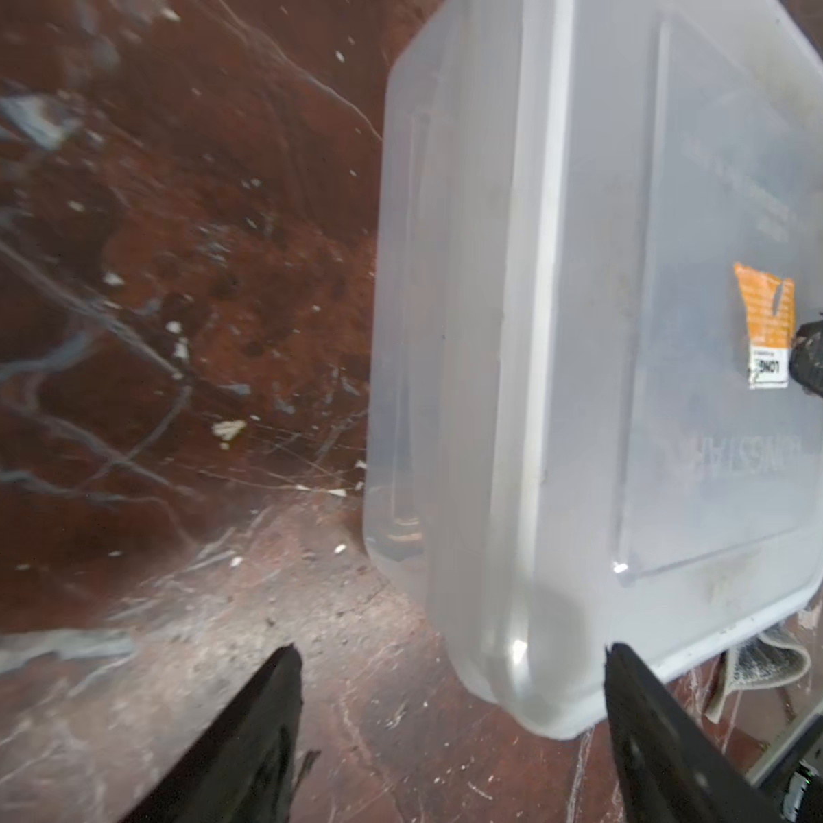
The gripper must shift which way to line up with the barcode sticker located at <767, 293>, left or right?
right
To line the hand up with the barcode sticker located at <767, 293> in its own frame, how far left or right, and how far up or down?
right by 3.7 inches and up by 2.2 inches
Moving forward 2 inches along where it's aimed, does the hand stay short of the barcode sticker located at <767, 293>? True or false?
true
